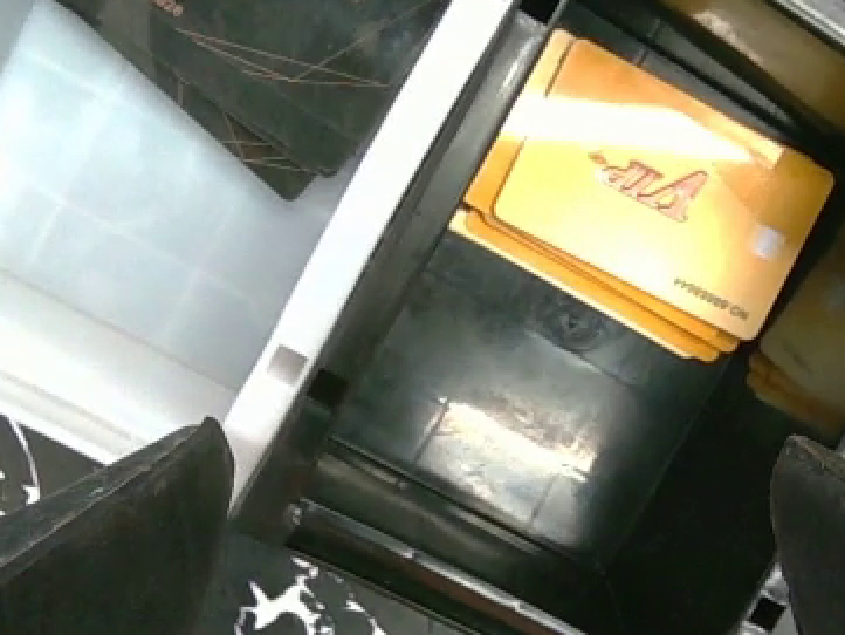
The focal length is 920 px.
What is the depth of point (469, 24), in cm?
18.2
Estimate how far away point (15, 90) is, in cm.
24.5
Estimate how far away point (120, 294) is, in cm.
25.8
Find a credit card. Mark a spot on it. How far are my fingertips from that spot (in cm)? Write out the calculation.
Where the fingertips would meet: pixel (496, 451), depth: about 14.9 cm
Credit card: pixel (630, 176), depth: about 25.6 cm
Ahead = object depth - fingertip depth = 25.6 - 14.9 = 10.7 cm
Right of the fingertips: about 3.6 cm
Down from the fingertips: about -6.3 cm
Straight-line distance = sqrt(ahead^2 + right^2 + down^2) = sqrt(10.7^2 + 3.6^2 + (-6.3)^2) = 12.9 cm
